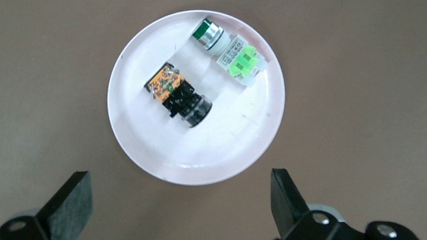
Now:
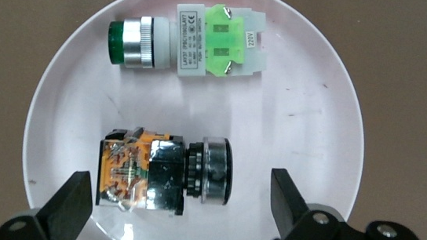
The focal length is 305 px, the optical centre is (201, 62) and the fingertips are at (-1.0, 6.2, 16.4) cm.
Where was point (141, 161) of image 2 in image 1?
[174, 84]
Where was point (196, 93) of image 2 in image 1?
[212, 74]
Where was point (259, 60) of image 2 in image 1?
[251, 81]
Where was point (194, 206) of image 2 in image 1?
[175, 119]
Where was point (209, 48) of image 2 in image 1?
[236, 61]
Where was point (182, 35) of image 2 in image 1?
[230, 48]
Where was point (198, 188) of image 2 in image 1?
[186, 112]
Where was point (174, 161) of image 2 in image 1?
[187, 94]
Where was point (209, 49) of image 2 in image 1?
[236, 62]
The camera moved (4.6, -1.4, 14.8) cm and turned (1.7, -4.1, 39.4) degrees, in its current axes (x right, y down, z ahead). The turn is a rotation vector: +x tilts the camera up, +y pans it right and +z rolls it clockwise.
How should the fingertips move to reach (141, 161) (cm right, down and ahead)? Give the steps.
Match in image 1: (174, 84)
Lens distortion: small
With the camera's turn undone = (174, 84) rotated by (-1.7, 4.1, -39.4) degrees = (217, 97)
Parallax in x = 217 - 141 = 76 px
Pixels from centre = 217 - 201 = 16 px
Depth = (focal length × move right - pixels from centre × move ahead) / parallax = (305 × 4.6 - 16 × 14.8) / 76 = (1403 - 236.8) / 76 = 1166.2 / 76 = 15.3 cm
Right of the camera = (x - centre x) × depth / focal length = (141 - 201) × 15.3 / 305 = -3.0 cm
Down from the camera = (y - centre y) × depth / focal length = (161 - 62) × 15.3 / 305 = 5.0 cm
From the fingertips = (right, down, depth) - fingertips = (-3.0, 5.0, 15.3) - (-1.0, 6.2, 16.4) = (-2.0, -1.2, -1.1) cm
Between the fingers? maybe
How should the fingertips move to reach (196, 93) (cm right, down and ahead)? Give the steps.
Match in image 1: (212, 74)
Lens distortion: small
With the camera's turn undone = (212, 74) rotated by (-1.7, 4.1, -39.4) degrees = (240, 65)
Parallax in x = 240 - 196 = 44 px
Pixels from centre = 240 - 201 = 39 px
Depth = (focal length × move right - pixels from centre × move ahead) / parallax = (305 × 4.6 - 39 × 14.8) / 44 = (1403 - 577.2) / 44 = 825.8 / 44 = 18.8 cm
Right of the camera = (x - centre x) × depth / focal length = (196 - 201) × 18.8 / 305 = -0.3 cm
Down from the camera = (y - centre y) × depth / focal length = (93 - 62) × 18.8 / 305 = 1.9 cm
From the fingertips = (right, down, depth) - fingertips = (-0.3, 1.9, 18.8) - (-1.0, 6.2, 16.4) = (0.7, -4.3, 2.4) cm
Between the fingers? no
